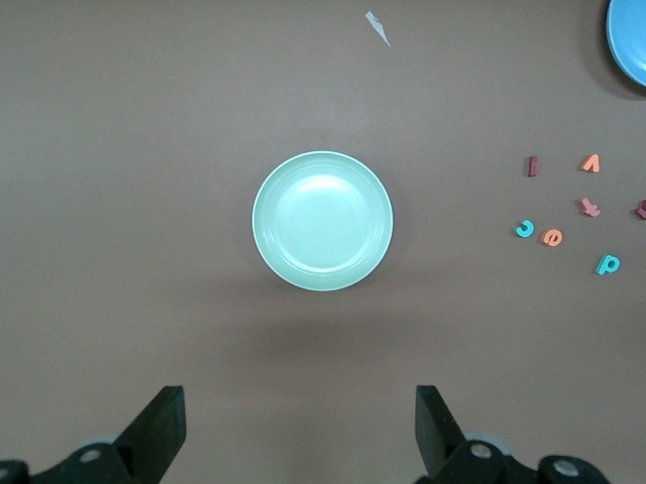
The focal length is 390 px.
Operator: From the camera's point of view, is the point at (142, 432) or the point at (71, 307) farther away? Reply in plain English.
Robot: Measured from the camera, the farther of the point at (71, 307) and the point at (142, 432) is the point at (71, 307).
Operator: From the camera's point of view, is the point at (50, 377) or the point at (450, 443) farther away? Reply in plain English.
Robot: Measured from the camera, the farther of the point at (450, 443) and the point at (50, 377) is the point at (50, 377).
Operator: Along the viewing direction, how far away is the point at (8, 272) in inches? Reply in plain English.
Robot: The point at (8, 272) is at a depth of 23.0 in.
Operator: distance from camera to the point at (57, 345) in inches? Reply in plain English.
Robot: The range from the camera to the point at (57, 345) is 23.6 in.
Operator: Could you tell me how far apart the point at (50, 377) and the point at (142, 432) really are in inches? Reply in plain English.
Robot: Measured point to point, the point at (50, 377) and the point at (142, 432) are 25.0 in apart.
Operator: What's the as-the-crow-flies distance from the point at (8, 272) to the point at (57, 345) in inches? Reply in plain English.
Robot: The point at (8, 272) and the point at (57, 345) sit about 5.1 in from each other.
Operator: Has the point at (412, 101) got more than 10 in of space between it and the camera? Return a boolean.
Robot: true
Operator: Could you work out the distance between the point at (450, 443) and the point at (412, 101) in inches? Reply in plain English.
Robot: The point at (450, 443) and the point at (412, 101) are 20.4 in apart.
